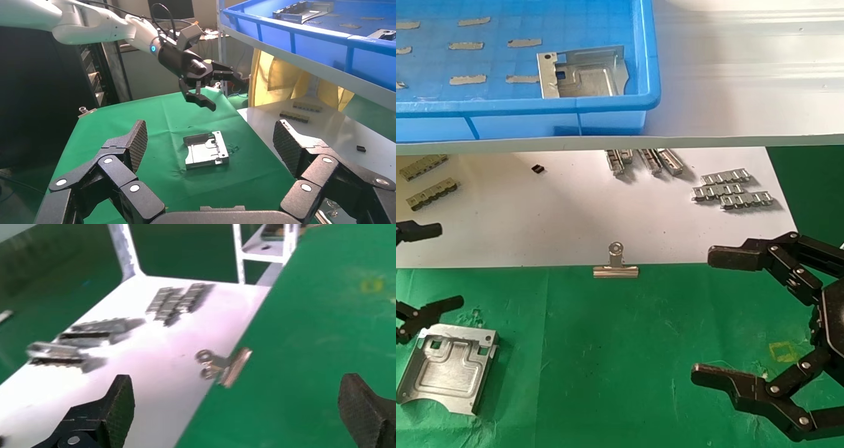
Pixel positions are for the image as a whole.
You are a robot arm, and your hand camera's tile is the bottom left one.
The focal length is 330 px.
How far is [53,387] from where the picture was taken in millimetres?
576

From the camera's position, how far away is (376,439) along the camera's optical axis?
0.382ft

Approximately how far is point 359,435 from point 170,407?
38.2cm

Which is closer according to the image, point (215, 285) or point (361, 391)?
point (361, 391)

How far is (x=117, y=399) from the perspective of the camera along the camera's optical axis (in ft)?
0.440

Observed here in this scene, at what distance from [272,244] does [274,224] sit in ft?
0.508

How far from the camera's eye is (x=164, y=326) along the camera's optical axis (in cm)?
65.4

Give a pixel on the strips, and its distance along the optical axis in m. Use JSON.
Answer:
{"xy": [89, 333], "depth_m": 0.652}

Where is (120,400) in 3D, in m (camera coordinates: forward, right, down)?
(0.138, -0.033, 0.027)

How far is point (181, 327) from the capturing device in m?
0.643

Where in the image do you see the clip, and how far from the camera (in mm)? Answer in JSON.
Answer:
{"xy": [224, 365], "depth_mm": 403}

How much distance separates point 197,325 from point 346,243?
31.4 cm

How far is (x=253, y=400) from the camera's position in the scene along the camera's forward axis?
0.358m

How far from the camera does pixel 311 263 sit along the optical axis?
56.6 cm

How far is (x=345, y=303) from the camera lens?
0.466m

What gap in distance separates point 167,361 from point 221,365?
0.625 feet

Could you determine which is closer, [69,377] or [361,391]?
[361,391]

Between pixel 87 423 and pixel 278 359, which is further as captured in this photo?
pixel 278 359

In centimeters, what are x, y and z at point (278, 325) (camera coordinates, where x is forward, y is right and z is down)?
(45.1, 11.2, -1.4)
